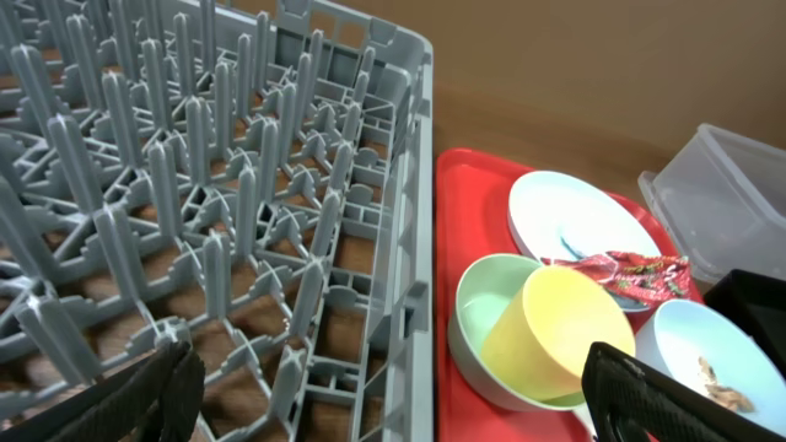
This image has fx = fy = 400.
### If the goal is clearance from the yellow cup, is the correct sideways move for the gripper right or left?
Left.

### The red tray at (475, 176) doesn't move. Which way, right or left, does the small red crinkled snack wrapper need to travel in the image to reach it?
Left.

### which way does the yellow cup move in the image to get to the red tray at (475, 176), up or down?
Up.

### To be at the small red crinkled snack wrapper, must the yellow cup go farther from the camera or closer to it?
Farther.

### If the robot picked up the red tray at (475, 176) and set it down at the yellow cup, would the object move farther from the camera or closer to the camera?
Closer.

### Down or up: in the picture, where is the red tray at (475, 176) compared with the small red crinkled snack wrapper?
Up.

